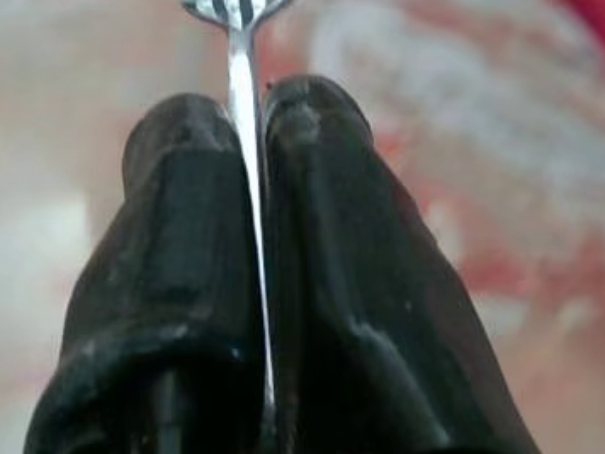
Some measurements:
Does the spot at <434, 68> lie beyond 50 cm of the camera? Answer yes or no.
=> no
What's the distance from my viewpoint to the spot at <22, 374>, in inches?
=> 6.5 in
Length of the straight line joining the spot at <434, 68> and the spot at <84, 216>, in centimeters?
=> 16.2 cm
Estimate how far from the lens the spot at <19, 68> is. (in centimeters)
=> 23.4 cm
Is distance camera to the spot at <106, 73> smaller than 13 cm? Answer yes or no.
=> no
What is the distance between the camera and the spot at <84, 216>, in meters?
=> 0.199 m
